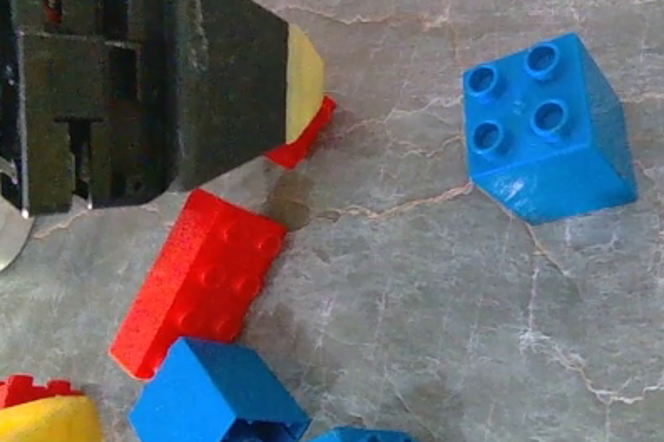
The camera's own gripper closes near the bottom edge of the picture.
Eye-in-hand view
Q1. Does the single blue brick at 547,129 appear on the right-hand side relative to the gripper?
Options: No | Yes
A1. Yes

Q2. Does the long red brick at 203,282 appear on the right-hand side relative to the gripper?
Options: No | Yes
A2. No

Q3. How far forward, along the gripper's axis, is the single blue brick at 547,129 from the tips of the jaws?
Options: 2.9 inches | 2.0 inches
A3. 2.9 inches

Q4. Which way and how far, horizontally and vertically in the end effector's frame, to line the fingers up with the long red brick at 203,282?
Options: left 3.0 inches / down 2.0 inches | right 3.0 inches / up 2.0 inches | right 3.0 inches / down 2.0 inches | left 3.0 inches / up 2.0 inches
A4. left 3.0 inches / down 2.0 inches

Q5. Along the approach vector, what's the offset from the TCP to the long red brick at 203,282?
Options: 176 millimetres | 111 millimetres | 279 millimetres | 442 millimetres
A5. 111 millimetres

